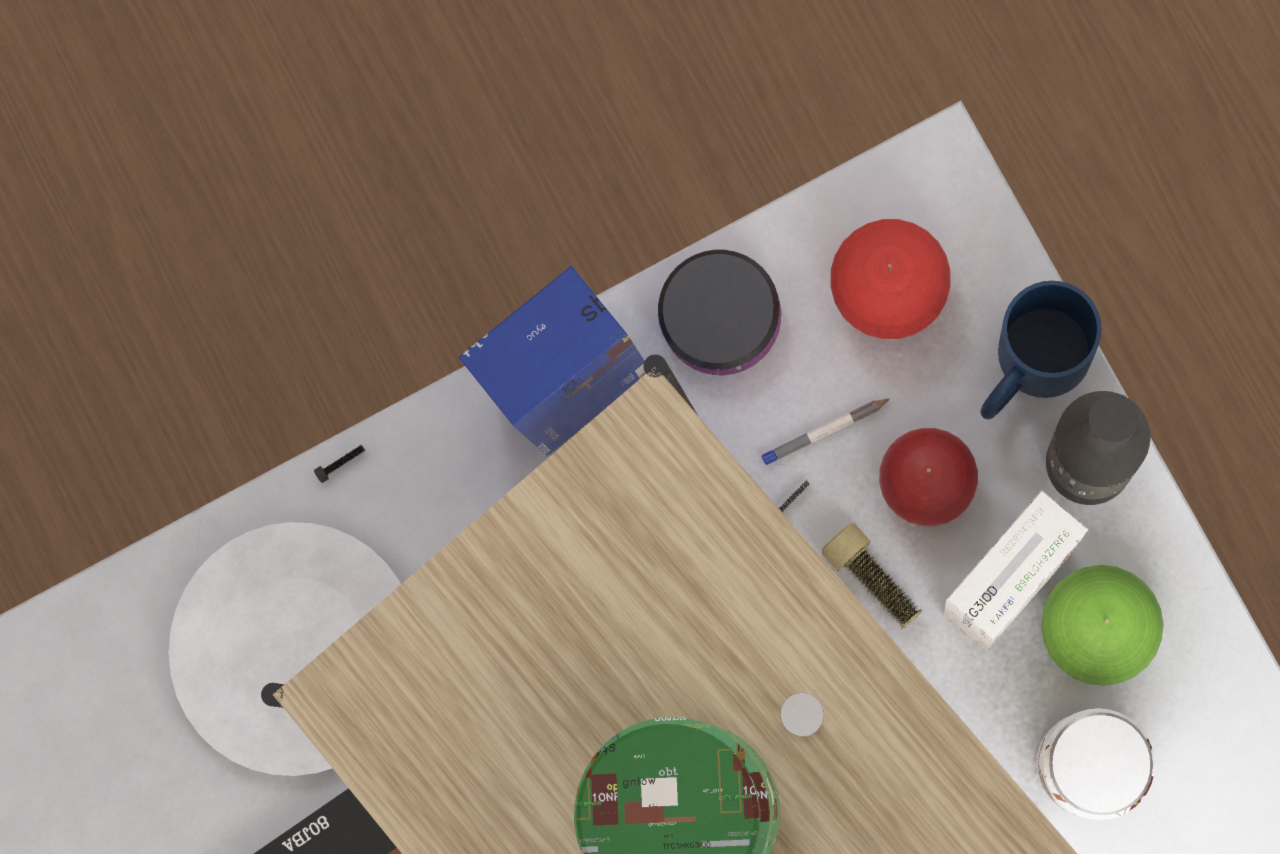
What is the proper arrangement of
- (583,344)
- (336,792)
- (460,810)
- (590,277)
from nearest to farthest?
(460,810)
(583,344)
(336,792)
(590,277)

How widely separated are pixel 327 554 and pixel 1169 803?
23.93 inches

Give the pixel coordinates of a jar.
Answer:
[1096, 764]

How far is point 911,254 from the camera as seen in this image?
5.964ft

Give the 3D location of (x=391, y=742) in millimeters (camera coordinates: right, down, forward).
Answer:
(-111, 141, 1200)

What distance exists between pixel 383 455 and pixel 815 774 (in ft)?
2.590

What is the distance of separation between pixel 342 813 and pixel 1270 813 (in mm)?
634

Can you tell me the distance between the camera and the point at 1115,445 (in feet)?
5.424

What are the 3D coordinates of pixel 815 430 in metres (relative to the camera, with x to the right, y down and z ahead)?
(0.123, 0.002, 1.877)

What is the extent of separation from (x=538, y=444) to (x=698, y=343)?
0.132 meters

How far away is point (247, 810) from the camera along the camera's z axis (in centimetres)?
188.9

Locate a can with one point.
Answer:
[719, 312]

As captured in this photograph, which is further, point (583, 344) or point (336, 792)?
point (336, 792)

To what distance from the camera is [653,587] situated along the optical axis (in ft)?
3.926

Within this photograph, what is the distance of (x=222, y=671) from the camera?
1898 mm

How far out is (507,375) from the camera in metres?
1.744

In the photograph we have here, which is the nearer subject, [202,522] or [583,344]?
[583,344]

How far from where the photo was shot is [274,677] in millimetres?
1895

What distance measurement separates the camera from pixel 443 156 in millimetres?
2788
